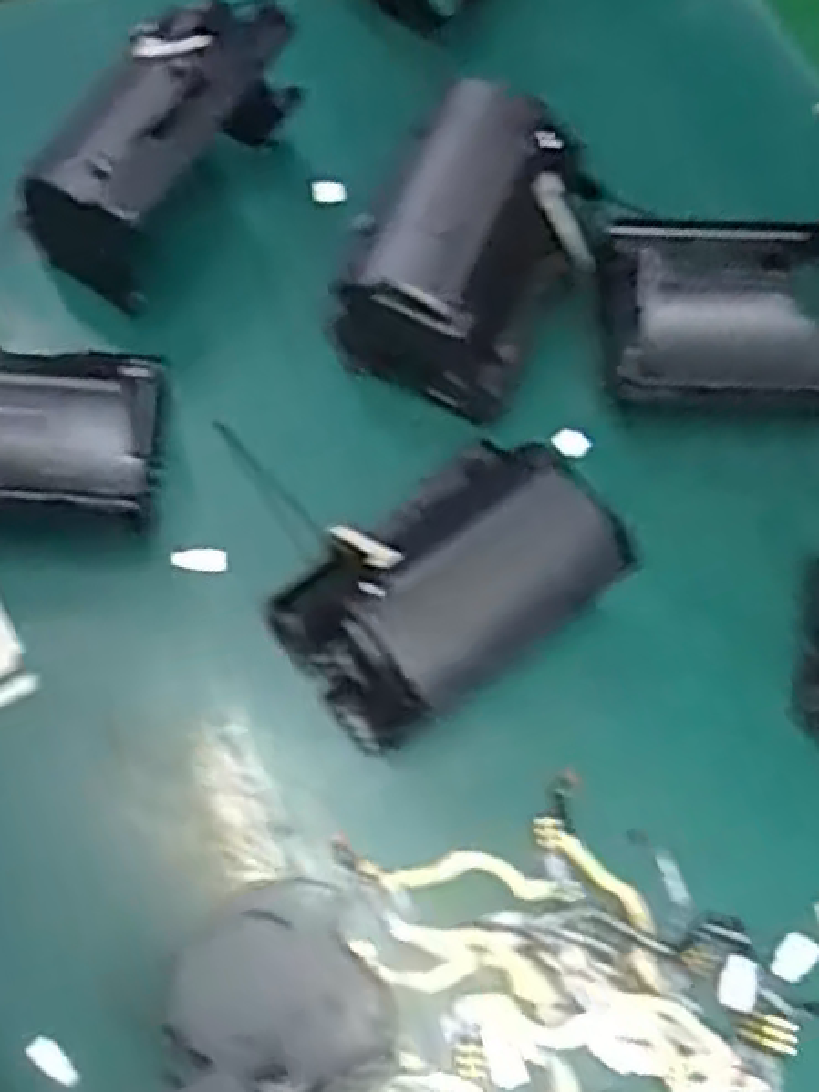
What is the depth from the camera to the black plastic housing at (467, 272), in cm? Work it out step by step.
Edges: (545, 107), (378, 379)
Actual size across the line of sight: about 7.9 cm
Size in the image = sqrt((545 - 378)^2 + (379 - 107)^2) = 319 px
Focal length: about 1170 px
Depth = focal length * actual size / size in the image = 1170 * 7.9 / 319 = 29.0 cm
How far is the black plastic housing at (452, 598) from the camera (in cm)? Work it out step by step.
Edges: (323, 703), (596, 493)
Actual size across the line of sight: about 7.9 cm
Size in the image = sqrt((596 - 323)^2 + (703 - 493)^2) = 344 px
Depth = focal length * actual size / size in the image = 1170 * 7.9 / 344 = 26.9 cm
